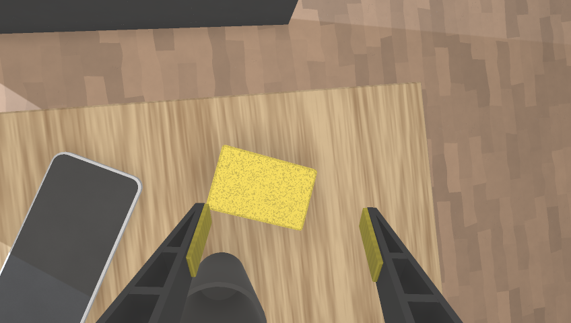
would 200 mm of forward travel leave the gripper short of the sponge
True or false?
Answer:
False.
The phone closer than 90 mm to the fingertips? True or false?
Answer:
False.
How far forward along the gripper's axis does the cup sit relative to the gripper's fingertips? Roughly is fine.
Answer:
Approximately 54 mm.
